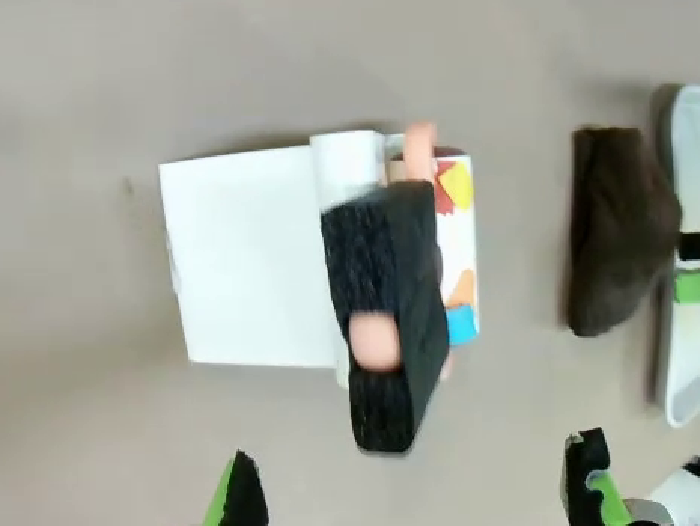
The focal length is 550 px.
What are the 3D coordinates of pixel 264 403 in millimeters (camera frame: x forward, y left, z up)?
(300, 49, -79)

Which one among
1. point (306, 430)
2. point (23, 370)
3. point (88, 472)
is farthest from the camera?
point (306, 430)

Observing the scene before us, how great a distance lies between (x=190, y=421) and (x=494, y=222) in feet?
0.767

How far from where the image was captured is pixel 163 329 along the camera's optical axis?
26.8 centimetres

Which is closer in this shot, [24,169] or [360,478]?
[24,169]

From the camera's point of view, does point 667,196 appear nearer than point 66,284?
No

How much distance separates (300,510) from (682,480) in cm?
74.6

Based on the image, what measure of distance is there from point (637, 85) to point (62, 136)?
1.494 feet

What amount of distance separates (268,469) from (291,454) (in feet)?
0.054

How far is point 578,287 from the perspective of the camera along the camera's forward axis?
15.76 inches

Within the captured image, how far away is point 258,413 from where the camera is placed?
0.984 ft

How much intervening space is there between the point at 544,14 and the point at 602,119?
104mm

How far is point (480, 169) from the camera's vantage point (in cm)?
35.3

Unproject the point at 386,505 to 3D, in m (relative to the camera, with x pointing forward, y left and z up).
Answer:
(0.356, -0.025, -0.169)

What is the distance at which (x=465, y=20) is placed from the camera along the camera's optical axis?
332 millimetres

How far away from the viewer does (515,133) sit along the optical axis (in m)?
0.364

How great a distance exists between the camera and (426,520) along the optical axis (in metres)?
0.376

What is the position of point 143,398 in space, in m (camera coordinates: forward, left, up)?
(0.267, 0.108, -0.070)

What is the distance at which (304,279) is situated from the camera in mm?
239

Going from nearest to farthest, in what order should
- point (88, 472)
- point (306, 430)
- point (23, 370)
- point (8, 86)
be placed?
point (8, 86), point (23, 370), point (88, 472), point (306, 430)

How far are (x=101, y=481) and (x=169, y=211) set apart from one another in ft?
0.491

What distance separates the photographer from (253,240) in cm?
24.4

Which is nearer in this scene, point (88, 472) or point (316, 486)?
point (88, 472)
